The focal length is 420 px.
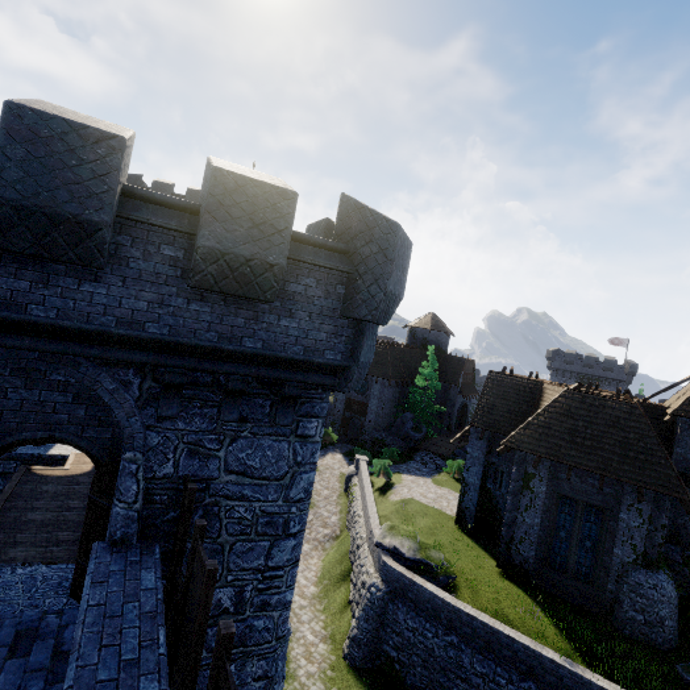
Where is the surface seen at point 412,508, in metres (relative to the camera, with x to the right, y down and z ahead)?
(4.09, 9.94, 26.76)

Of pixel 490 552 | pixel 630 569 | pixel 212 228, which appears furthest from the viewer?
pixel 490 552

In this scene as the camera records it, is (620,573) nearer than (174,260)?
No

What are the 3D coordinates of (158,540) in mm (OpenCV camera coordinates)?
(-3128, 3236, 7196)

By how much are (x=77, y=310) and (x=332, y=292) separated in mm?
3969

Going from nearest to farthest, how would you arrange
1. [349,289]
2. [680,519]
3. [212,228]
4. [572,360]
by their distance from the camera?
1. [212,228]
2. [349,289]
3. [680,519]
4. [572,360]

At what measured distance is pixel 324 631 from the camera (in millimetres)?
21496

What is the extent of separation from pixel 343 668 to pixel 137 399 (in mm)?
18453

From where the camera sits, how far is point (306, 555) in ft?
90.2

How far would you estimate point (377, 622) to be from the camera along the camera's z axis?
19338mm

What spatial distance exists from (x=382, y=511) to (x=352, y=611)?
6.85 metres

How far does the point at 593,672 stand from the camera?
50.7ft

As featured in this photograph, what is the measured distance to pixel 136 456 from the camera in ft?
22.3

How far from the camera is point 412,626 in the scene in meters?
18.3

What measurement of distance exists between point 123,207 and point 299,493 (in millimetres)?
5829

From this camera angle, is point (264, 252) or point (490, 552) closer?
point (264, 252)

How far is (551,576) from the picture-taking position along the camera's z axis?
2000 centimetres

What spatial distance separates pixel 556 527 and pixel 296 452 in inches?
678

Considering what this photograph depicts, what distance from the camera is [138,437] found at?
268 inches

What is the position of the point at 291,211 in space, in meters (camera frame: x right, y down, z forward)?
(-0.85, -2.13, 6.50)

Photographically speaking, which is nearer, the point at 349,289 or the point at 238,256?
the point at 238,256

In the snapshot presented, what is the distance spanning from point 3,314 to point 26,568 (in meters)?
5.51

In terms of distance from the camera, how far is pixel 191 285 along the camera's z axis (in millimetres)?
6215
